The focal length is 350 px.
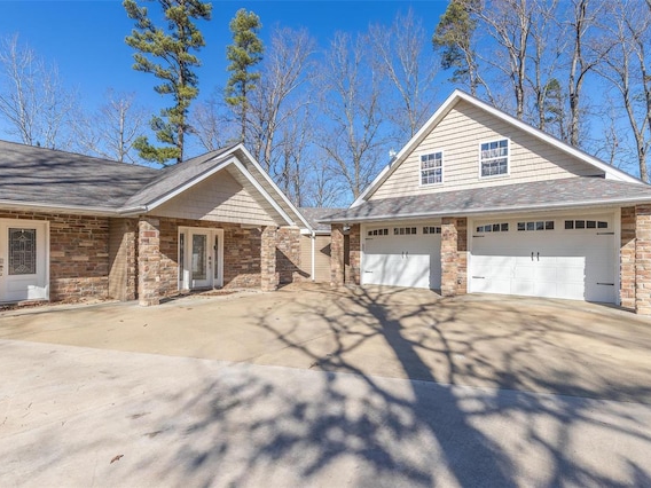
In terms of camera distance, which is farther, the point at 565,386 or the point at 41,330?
the point at 41,330

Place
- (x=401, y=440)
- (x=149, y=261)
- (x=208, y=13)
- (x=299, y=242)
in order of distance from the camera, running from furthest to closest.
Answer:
(x=208, y=13) → (x=299, y=242) → (x=149, y=261) → (x=401, y=440)

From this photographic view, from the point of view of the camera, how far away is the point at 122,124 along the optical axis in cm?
2470

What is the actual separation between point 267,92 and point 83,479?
81.7 ft

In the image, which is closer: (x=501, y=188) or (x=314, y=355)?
(x=314, y=355)

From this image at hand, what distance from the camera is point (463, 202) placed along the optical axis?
10.6m

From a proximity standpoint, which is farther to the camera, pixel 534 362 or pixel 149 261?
pixel 149 261

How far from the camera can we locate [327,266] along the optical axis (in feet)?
54.9

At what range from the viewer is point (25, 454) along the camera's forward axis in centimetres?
277

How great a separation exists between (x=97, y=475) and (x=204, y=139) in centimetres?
2530

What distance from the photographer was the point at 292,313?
839 centimetres

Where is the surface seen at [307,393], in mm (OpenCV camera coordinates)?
(-196, 1668, 3864)

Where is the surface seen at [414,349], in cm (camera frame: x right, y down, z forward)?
(141, 168, 550)

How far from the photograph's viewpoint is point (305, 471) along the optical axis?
2536mm

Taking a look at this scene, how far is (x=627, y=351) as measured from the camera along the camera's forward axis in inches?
212

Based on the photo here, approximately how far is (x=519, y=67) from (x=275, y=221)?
603 inches

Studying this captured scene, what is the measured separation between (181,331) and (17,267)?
578 centimetres

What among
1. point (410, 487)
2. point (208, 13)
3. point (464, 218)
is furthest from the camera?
point (208, 13)

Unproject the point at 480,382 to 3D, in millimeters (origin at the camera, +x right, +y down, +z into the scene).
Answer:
(1895, 1684, 4215)

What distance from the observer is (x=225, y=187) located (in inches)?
422

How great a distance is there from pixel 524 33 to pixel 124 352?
2121 centimetres

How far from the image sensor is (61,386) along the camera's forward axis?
4.03m

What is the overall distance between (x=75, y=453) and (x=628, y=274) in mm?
11114
